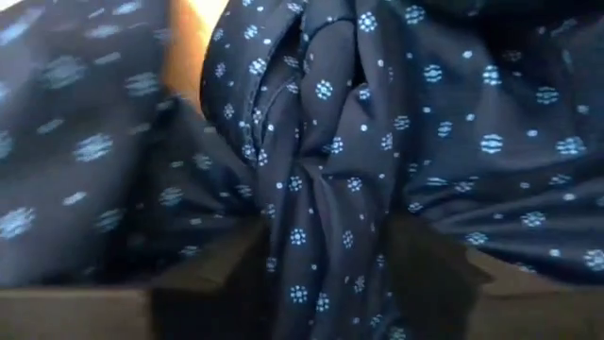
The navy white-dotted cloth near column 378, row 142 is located 3.4 cm from the end effector's fingertips.
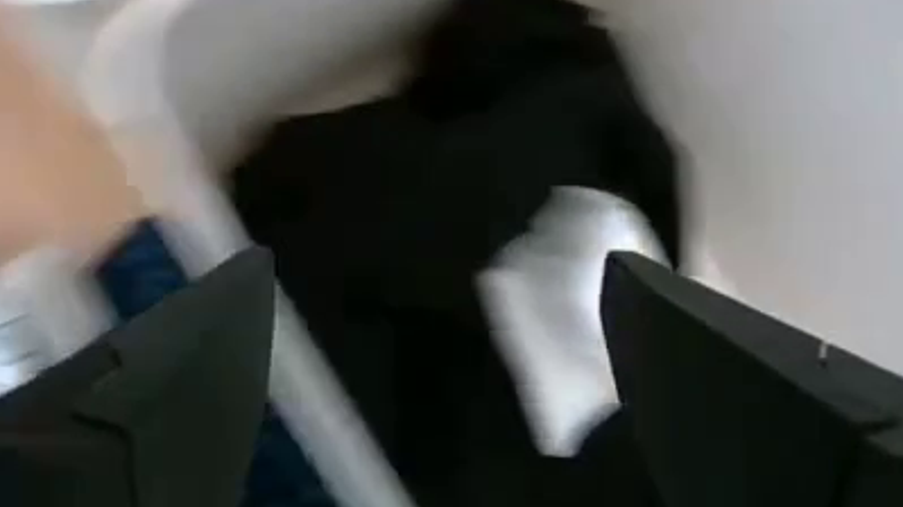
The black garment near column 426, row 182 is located 20.5 cm from the end effector's fingertips.
